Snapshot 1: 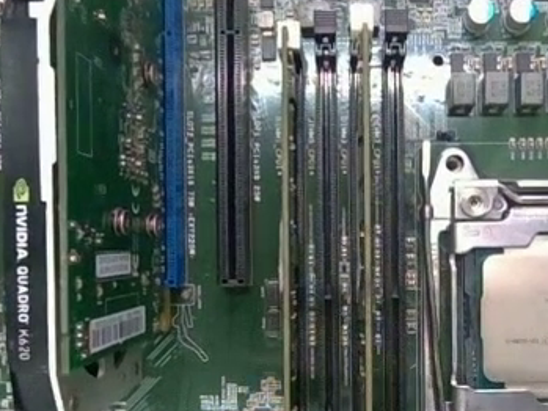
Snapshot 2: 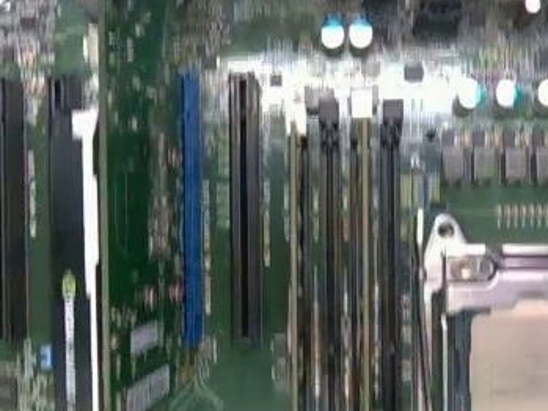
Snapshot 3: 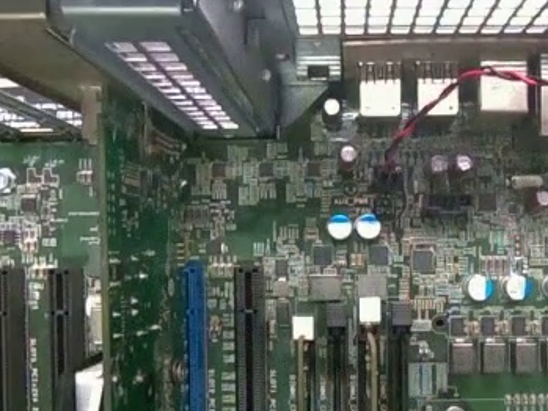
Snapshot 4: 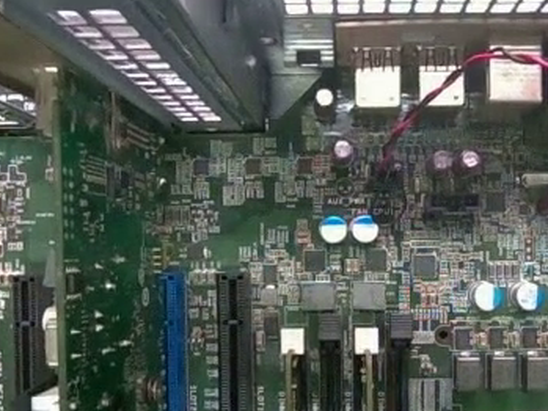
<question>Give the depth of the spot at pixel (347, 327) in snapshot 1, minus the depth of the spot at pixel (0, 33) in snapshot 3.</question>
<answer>7.2 cm</answer>
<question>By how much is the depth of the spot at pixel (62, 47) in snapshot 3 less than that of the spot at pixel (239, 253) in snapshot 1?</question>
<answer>6.5 cm</answer>
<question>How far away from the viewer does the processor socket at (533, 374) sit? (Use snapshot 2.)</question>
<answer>about 19.3 cm</answer>
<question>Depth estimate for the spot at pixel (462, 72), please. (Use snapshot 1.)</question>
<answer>about 18.7 cm</answer>
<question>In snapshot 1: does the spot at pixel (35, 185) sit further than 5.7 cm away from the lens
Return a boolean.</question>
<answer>true</answer>
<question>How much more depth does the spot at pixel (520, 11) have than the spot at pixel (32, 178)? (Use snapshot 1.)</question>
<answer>about 5.2 cm</answer>
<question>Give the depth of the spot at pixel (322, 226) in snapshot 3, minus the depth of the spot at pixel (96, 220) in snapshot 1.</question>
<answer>6.7 cm</answer>
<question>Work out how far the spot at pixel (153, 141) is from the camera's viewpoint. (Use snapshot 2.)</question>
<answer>about 17.9 cm</answer>
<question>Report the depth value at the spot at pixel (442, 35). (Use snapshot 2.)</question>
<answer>about 21.3 cm</answer>
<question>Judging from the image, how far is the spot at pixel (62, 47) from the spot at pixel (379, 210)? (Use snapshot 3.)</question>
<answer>about 11.6 cm</answer>
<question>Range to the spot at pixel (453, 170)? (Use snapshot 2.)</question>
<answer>about 20.4 cm</answer>
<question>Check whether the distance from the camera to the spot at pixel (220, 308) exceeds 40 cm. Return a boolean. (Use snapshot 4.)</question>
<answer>false</answer>
